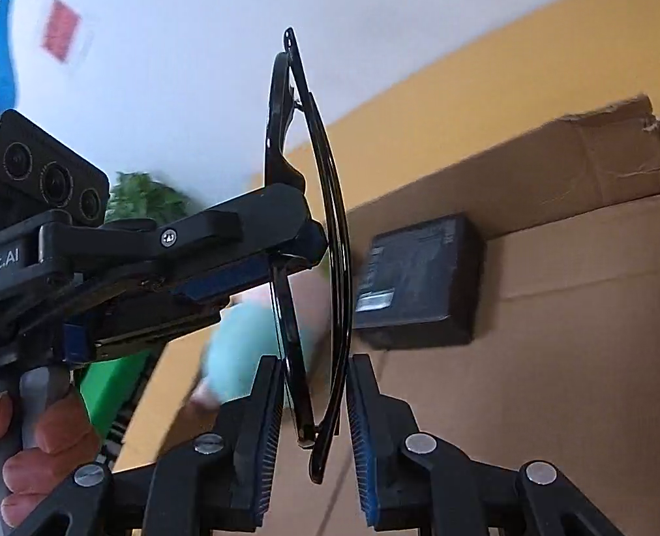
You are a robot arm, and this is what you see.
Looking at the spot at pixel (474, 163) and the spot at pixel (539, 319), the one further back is the spot at pixel (474, 163).
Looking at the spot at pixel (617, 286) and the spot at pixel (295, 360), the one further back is the spot at pixel (617, 286).
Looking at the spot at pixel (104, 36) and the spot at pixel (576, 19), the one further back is the spot at pixel (104, 36).
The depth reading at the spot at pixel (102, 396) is 103.5 cm.
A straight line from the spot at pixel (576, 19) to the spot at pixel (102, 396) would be 141.5 cm long.
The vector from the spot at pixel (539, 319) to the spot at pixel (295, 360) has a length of 18.9 cm.
